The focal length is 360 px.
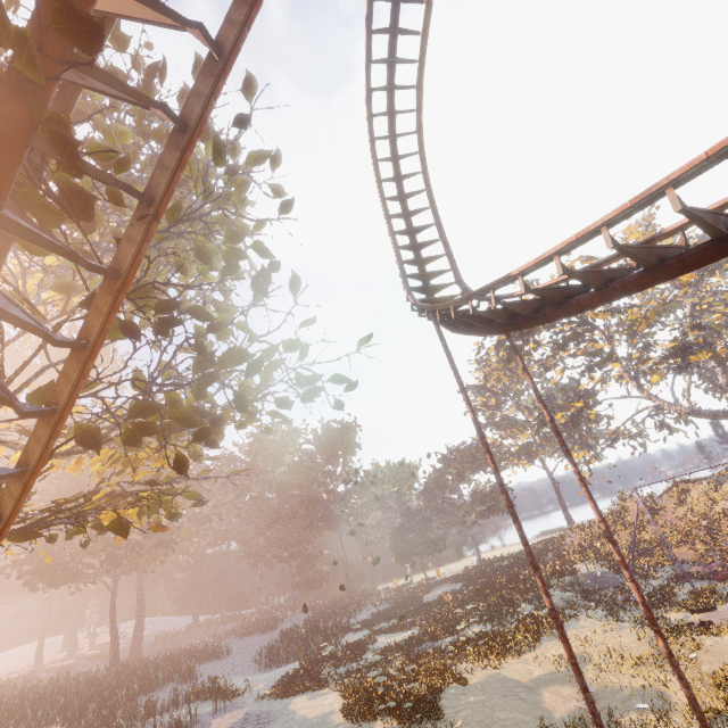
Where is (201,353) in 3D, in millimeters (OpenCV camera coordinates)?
(-2534, -169, 5691)

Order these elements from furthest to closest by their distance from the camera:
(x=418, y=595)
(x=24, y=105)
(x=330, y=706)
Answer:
1. (x=418, y=595)
2. (x=330, y=706)
3. (x=24, y=105)

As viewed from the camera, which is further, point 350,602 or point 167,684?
point 350,602

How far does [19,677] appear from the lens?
148 ft

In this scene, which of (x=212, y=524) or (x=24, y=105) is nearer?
(x=24, y=105)

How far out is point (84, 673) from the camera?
35.8 meters

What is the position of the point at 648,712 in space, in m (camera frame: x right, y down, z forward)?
(8.62, 10.54, 11.01)

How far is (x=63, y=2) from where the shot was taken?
2.94m

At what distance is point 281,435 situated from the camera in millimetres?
78750

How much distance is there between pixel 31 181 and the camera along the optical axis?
4.15 m

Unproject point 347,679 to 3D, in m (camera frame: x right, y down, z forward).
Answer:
(-0.89, 17.06, 19.67)

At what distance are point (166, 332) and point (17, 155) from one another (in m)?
2.43

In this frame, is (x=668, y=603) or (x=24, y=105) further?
(x=668, y=603)

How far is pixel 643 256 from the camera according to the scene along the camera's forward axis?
233 inches

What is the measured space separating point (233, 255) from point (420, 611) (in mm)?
35085

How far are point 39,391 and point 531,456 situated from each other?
63.3 m

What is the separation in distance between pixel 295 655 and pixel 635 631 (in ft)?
91.4

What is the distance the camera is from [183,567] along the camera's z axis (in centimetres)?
7050

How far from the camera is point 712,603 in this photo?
1920cm

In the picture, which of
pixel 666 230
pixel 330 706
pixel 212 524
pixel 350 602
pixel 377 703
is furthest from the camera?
pixel 212 524

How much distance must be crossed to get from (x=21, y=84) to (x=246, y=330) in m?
4.86

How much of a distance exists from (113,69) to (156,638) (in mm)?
78491

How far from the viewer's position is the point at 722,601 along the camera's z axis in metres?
19.0
